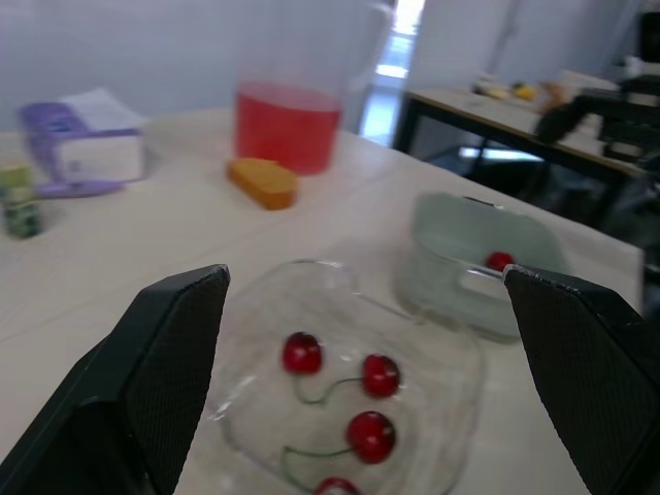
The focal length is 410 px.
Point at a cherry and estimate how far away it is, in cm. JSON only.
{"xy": [369, 432], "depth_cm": 25.1}
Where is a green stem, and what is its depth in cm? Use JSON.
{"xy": [301, 397], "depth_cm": 28.7}
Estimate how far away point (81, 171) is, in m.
0.45
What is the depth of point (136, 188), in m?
0.49
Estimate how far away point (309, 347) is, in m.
0.30
